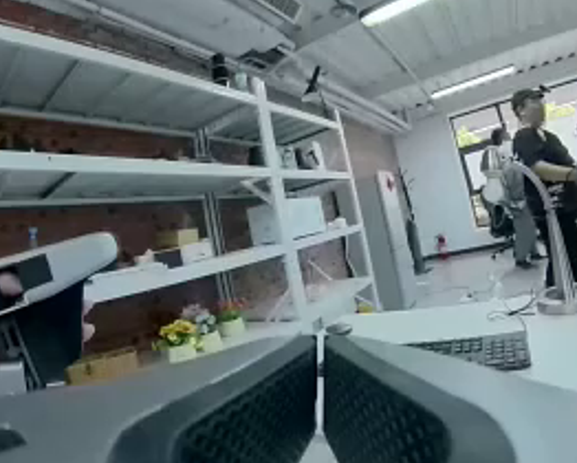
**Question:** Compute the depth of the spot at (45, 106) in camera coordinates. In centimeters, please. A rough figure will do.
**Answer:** 139 centimeters

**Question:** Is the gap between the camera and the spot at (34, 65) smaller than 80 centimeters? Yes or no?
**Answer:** no

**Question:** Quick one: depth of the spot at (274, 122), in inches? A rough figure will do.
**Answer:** 89 inches

